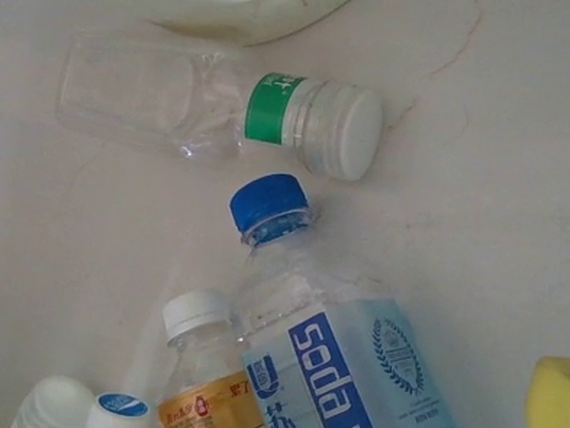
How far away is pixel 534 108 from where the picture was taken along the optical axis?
22.3 cm

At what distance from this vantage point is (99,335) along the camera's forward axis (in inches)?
13.39

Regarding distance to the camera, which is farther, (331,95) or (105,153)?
(105,153)

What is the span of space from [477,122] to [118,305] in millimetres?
223

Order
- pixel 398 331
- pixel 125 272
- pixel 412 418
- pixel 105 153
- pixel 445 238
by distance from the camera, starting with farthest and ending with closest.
pixel 105 153 > pixel 125 272 > pixel 445 238 > pixel 398 331 > pixel 412 418

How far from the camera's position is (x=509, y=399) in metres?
0.217

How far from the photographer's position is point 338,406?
0.191 meters

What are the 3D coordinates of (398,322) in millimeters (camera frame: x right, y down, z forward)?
(42, 41, 221)

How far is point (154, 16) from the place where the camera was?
0.846 feet

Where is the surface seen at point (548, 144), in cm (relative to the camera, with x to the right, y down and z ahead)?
(9.8, -2.6, 21.9)

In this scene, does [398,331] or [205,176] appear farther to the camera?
[205,176]

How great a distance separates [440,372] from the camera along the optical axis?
0.231 metres

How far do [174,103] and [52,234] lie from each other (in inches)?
6.86

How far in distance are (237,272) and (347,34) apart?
0.128 m

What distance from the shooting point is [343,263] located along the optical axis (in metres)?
0.216

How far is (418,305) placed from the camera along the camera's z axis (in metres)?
0.239

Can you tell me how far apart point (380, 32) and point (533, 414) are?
0.200 meters

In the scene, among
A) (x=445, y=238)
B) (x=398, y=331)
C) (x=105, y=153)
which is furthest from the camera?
(x=105, y=153)

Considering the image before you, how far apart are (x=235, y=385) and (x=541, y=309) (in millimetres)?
115

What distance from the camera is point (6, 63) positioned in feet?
1.440

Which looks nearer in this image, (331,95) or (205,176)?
(331,95)

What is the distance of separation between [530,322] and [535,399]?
0.420ft

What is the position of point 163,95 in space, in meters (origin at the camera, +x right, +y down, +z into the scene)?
(-0.057, -0.056, 0.260)
